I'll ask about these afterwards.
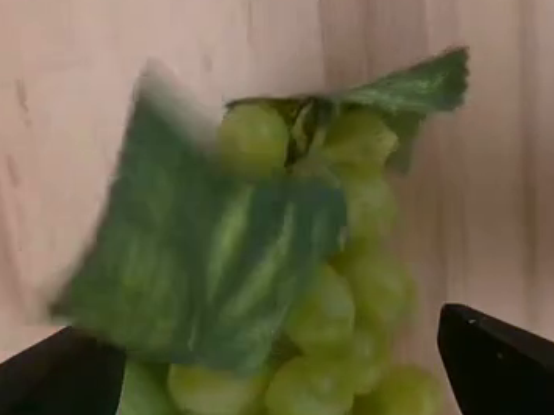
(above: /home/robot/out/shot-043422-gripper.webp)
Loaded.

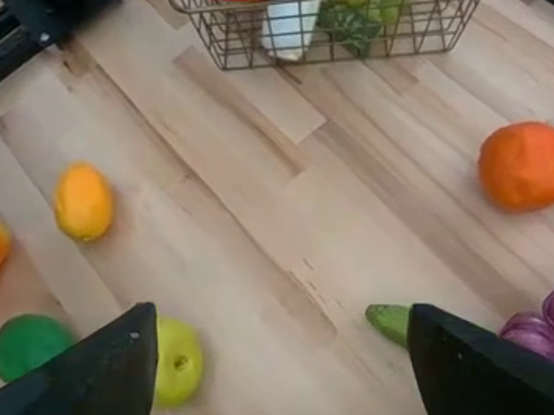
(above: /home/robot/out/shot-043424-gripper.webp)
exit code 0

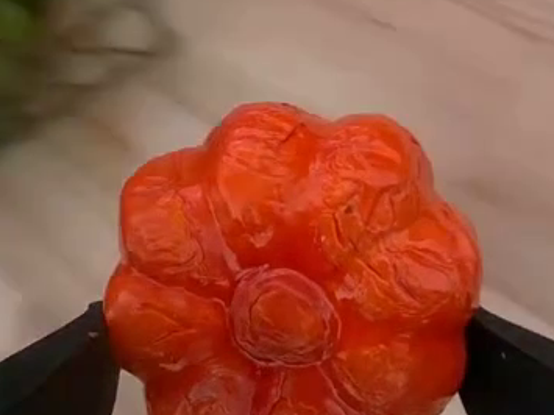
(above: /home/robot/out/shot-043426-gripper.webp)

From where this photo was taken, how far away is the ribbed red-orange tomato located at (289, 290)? 0.085 meters.
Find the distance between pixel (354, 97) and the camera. 0.173 meters.
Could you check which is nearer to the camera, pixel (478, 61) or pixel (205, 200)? Pixel (205, 200).
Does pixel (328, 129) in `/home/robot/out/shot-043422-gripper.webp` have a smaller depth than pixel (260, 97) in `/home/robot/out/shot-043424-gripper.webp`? Yep.
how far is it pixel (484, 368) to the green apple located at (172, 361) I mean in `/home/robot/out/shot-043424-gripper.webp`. 0.346 meters.
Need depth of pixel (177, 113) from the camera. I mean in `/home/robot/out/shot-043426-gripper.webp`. 0.202 meters.
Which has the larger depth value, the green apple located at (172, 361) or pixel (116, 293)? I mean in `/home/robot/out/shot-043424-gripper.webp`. Pixel (116, 293).
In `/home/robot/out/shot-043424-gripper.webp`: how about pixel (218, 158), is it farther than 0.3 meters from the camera Yep.
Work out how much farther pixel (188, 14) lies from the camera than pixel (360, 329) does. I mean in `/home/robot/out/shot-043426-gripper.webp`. 0.111 meters.
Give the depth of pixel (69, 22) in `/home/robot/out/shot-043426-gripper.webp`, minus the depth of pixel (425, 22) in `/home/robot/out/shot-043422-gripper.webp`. 0.079 meters.
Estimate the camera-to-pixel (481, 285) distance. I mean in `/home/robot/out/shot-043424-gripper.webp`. 0.446 meters.
